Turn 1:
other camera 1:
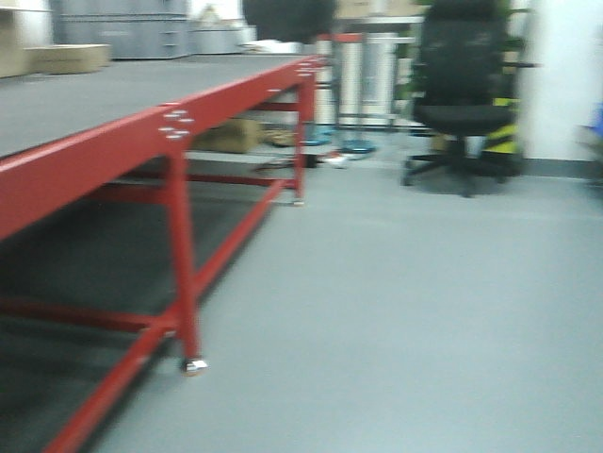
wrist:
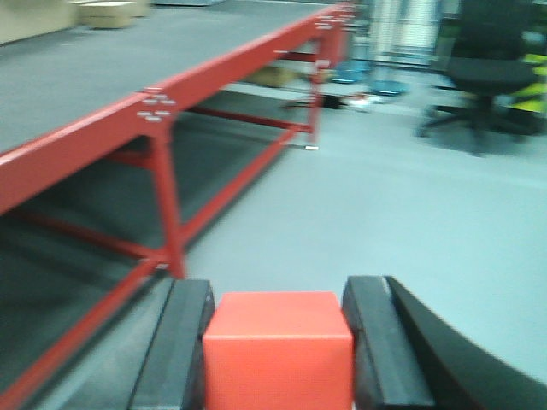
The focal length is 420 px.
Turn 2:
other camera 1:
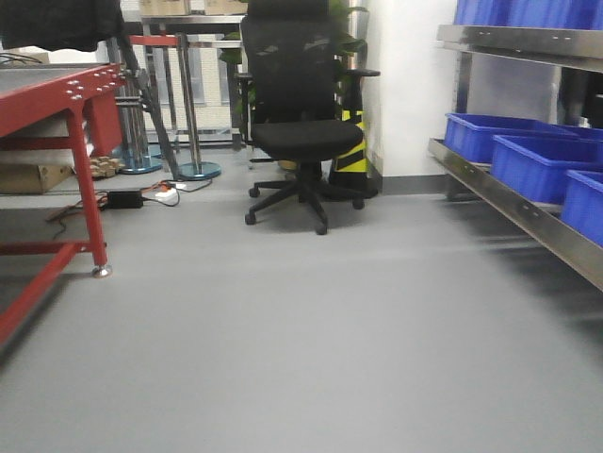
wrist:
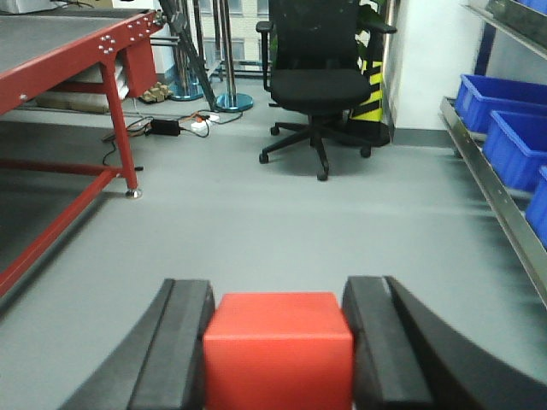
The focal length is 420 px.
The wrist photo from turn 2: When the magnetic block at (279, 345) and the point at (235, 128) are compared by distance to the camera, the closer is the magnetic block at (279, 345).
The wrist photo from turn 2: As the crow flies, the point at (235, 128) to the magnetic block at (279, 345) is 2.66 m.
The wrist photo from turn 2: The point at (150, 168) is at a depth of 2.29 m.
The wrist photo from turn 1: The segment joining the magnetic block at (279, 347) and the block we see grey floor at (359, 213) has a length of 1.88 m.
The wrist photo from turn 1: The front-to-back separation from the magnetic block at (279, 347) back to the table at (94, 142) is 0.89 m.
